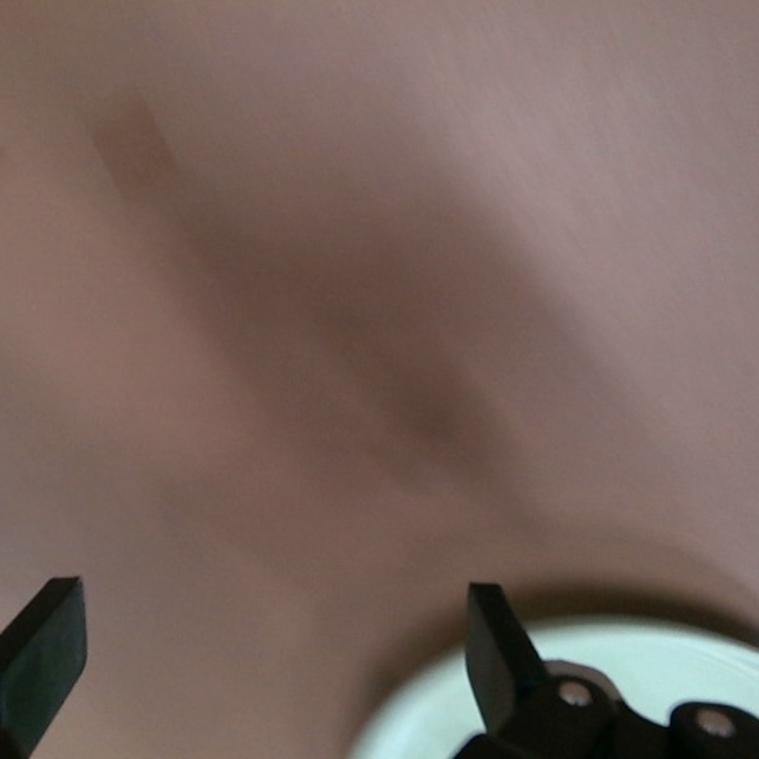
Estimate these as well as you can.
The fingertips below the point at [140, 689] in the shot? No.
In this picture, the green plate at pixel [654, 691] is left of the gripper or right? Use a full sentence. The green plate at pixel [654, 691] lies to the gripper's right.
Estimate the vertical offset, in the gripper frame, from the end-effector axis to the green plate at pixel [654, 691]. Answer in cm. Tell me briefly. You'd move 6.7 cm down.
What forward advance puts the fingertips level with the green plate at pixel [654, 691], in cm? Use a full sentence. Projected onto the approach axis, the distance from the fingertips to the green plate at pixel [654, 691] comes to 5.8 cm.
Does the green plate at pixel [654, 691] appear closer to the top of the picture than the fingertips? No.
